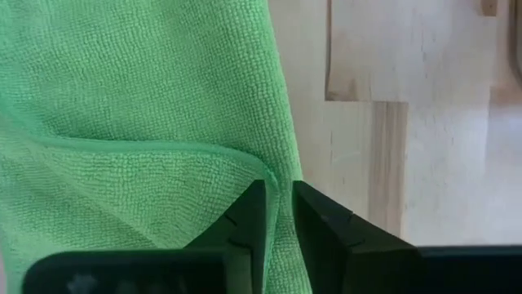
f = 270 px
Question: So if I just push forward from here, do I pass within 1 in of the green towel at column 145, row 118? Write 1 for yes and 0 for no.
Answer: 0

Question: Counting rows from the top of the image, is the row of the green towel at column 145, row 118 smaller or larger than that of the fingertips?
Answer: The row number is smaller for the green towel at column 145, row 118.

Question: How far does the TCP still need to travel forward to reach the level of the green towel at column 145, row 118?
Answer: 2.5 cm from the fingertips.

